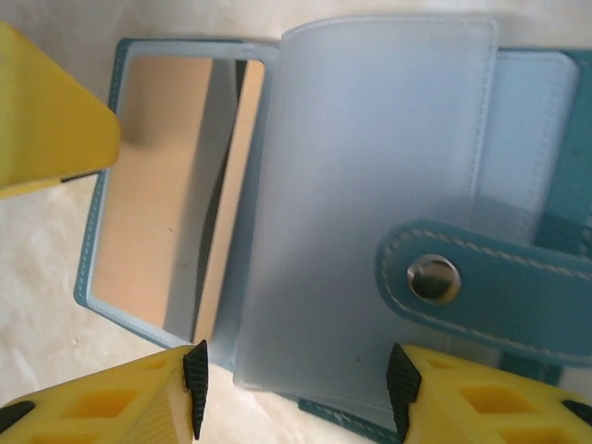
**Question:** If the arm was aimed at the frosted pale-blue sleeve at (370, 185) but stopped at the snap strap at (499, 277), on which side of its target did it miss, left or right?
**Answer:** Right.

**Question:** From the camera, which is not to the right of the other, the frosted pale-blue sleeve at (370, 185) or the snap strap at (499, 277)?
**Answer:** The frosted pale-blue sleeve.

